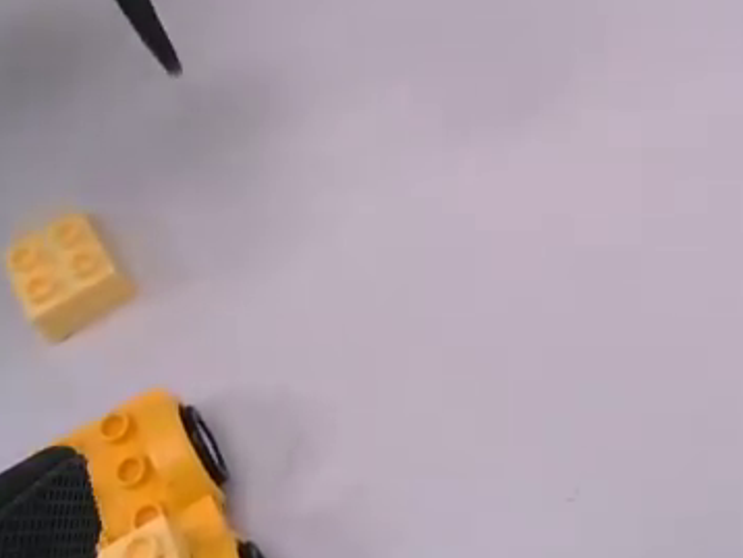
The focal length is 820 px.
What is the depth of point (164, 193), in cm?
32.8
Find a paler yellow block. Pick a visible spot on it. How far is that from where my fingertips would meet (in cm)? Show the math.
Where the fingertips would meet: pixel (483, 488), depth ≈ 9.5 cm
Paler yellow block: pixel (67, 279), depth ≈ 28.3 cm
Ahead = object depth - fingertip depth = 28.3 - 9.5 = 18.8 cm
Right of the fingertips ≈ -14.4 cm
Down from the fingertips ≈ -0.4 cm
Distance = sqrt(ahead^2 + right^2 + down^2) = sqrt(18.8^2 + (-14.4)^2 + (-0.4)^2) = 23.7 cm
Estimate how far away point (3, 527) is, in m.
0.08
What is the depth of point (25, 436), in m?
0.27
